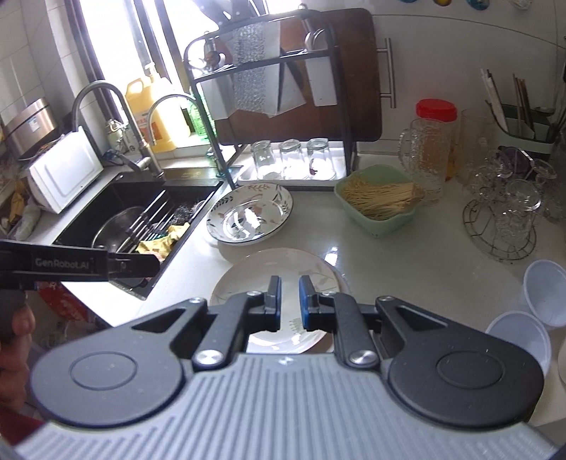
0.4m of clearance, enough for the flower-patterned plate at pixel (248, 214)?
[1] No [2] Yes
2

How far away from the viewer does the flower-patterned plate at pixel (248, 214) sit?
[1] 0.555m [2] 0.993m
1

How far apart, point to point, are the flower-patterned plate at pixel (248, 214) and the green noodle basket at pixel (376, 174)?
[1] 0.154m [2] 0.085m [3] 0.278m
3

